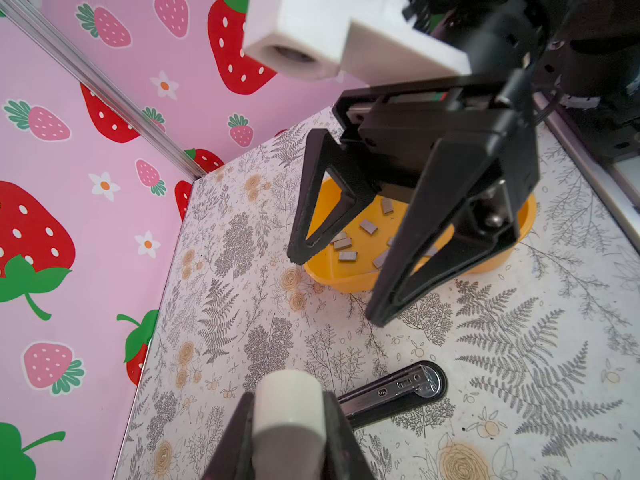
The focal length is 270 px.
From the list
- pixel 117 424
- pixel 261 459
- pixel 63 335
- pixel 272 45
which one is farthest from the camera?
pixel 117 424

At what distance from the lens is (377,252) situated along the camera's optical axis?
0.384 meters

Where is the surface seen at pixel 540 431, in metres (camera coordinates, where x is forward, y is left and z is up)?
(0.244, -0.186, -0.152)

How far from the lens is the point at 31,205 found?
425mm

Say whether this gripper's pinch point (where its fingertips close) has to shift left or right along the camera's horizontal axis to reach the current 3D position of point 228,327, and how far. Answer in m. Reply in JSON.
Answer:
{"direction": "left", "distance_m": 0.149}

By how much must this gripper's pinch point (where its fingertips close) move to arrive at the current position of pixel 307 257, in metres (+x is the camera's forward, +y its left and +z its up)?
(0.091, -0.002, 0.043)

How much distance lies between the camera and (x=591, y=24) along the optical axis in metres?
0.284

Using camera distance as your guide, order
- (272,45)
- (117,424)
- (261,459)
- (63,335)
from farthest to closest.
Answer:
(117,424), (63,335), (272,45), (261,459)

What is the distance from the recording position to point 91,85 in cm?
57.3

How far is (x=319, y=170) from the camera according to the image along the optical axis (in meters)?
0.170

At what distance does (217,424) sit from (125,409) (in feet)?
0.840

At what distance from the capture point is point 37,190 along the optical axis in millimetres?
438

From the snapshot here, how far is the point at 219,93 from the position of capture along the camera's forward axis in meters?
0.635

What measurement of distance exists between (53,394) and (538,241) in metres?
0.712

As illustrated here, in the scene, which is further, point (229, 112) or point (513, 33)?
point (229, 112)

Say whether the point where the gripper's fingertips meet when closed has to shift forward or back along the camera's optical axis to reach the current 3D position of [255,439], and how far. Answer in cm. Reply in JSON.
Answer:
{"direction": "back", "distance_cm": 2.3}

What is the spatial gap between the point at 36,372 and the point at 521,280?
2.247ft

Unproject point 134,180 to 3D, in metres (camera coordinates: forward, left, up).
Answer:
(0.622, 0.461, 0.139)

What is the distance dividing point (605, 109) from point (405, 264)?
0.381 metres

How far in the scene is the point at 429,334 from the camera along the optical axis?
31.3cm

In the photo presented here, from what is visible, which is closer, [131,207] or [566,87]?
[566,87]

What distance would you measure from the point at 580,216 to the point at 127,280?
2.406 ft

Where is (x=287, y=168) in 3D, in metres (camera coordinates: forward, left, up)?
(0.580, 0.073, 0.142)

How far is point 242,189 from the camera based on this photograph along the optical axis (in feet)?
2.051

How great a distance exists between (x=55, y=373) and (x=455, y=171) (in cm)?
61.5

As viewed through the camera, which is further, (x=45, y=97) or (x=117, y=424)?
(x=45, y=97)

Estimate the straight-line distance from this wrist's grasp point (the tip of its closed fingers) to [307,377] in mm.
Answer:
19
